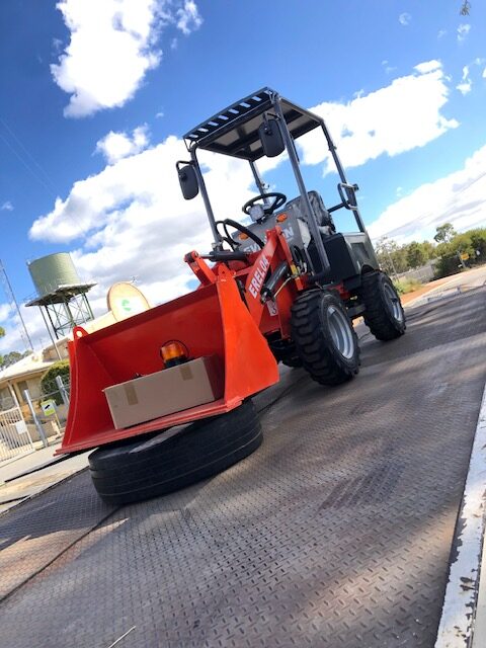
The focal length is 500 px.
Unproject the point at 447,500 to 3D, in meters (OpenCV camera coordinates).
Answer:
(0.91, 0.78, 2.23)

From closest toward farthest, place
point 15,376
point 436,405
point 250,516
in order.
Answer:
point 250,516 < point 436,405 < point 15,376

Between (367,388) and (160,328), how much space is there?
205 cm

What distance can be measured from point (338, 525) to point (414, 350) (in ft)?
13.3

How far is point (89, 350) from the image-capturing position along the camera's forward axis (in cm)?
481

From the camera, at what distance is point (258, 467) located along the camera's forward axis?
3650mm

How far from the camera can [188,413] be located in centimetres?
366

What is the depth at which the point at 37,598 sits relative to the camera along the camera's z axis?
2.64 meters

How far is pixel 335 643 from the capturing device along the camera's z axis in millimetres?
1573

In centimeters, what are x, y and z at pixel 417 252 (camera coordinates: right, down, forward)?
(2196, -897, 6319)

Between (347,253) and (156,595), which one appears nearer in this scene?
(156,595)

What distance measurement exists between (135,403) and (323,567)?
7.72 feet

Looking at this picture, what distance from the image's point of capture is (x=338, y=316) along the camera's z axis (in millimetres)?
5559

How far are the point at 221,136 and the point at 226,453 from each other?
4337 millimetres

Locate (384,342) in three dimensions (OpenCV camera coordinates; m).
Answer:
(2.14, 0.28, 7.61)

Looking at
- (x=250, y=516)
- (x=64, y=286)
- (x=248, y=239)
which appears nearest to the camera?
(x=250, y=516)

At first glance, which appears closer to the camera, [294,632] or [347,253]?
[294,632]

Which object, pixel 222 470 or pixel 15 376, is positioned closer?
pixel 222 470

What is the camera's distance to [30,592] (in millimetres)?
2764

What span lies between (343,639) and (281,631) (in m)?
0.23

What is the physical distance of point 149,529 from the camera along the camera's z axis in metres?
3.13

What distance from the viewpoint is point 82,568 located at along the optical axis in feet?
9.34

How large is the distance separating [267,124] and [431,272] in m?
45.5
